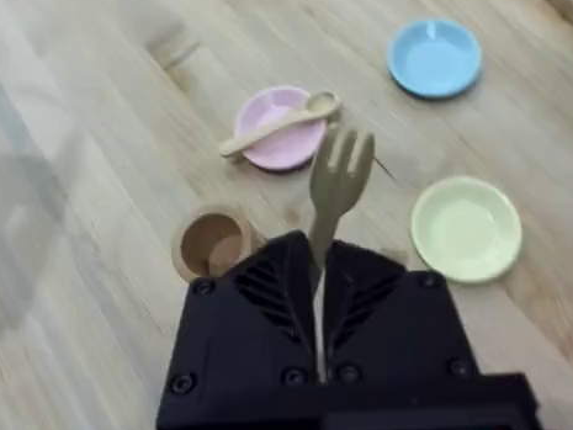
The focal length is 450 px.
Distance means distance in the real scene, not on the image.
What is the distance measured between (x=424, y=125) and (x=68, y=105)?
33.6 centimetres

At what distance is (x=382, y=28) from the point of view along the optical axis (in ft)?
1.34

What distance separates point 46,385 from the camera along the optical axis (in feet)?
1.18

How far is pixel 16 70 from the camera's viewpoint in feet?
1.55

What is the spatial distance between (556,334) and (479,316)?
5.1 centimetres

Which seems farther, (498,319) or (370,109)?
(370,109)

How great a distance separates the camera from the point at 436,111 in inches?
14.67

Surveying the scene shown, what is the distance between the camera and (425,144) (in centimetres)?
36.5

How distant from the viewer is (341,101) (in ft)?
1.29

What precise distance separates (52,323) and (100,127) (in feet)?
0.58

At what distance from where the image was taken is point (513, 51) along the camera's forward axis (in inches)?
14.88

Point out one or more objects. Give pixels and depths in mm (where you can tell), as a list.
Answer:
- small round pale pink plate (290, 149): 379 mm
- small pale wooden fork (333, 189)
- brown cylindrical cup (212, 243): 346 mm

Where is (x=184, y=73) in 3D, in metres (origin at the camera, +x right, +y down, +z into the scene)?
(-0.097, -0.135, 0.434)

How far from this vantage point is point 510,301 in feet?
1.03

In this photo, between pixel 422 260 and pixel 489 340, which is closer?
pixel 489 340

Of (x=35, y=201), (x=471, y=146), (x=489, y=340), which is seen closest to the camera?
(x=489, y=340)

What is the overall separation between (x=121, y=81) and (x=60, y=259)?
0.580 feet

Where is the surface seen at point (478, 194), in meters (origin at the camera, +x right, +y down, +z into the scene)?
(0.147, -0.016, 0.336)
